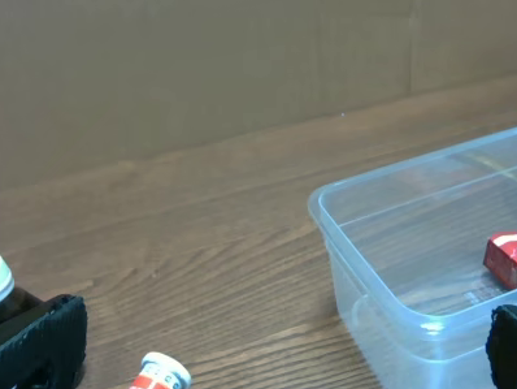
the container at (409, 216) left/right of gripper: right
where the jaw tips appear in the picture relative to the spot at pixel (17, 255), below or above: below
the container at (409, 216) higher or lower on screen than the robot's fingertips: higher
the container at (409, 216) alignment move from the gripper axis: right: 0.093 m and down: 0.098 m
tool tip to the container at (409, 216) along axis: 0.200 m
